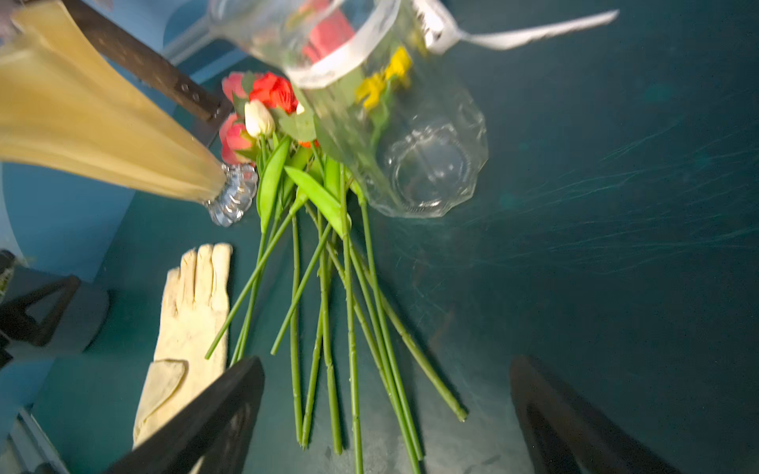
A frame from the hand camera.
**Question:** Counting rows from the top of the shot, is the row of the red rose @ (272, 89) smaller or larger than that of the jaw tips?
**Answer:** Smaller.

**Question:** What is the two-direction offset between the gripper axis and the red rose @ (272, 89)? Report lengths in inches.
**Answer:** 5.7 inches to the left and 3.2 inches up.

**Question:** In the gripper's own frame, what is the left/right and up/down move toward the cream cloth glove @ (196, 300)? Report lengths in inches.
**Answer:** 9.6 inches to the left and 5.9 inches down.

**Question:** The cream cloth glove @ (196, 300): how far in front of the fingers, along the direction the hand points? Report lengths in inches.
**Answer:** About 8.1 inches.

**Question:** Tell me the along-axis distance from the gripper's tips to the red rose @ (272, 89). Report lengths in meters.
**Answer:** About 0.331 meters.

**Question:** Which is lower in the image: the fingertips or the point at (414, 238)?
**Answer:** The fingertips.

